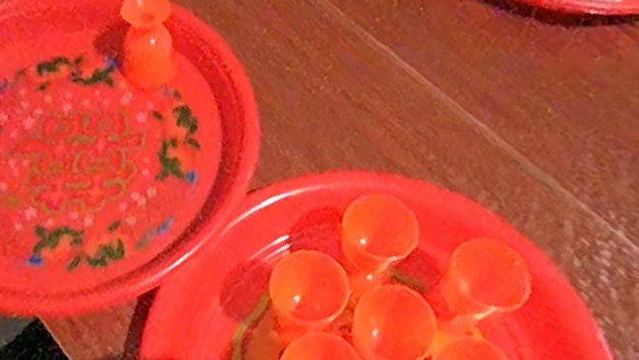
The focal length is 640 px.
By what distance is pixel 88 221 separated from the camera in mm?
414

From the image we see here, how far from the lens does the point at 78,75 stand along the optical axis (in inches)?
18.32

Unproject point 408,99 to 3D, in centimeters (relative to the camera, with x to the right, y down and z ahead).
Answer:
(6.6, -6.5, 54.3)

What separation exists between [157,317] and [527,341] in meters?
0.217

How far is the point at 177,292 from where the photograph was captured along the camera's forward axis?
382 millimetres

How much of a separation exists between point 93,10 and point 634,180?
16.17 inches

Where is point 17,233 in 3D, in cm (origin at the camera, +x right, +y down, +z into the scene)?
(-20.3, 3.6, 40.0)

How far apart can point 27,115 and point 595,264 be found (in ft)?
1.323

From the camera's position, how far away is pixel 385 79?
549mm

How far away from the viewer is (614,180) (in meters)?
0.500

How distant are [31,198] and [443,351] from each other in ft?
0.915

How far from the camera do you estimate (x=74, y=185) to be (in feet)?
1.397

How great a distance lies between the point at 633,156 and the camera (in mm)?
512

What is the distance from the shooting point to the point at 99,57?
473 mm

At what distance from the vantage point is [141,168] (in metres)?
0.436

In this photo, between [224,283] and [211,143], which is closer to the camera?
[224,283]

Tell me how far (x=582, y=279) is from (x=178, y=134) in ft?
0.928

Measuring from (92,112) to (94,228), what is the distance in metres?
0.096

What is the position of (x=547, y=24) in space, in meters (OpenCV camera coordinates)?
(0.177, -0.126, 0.566)
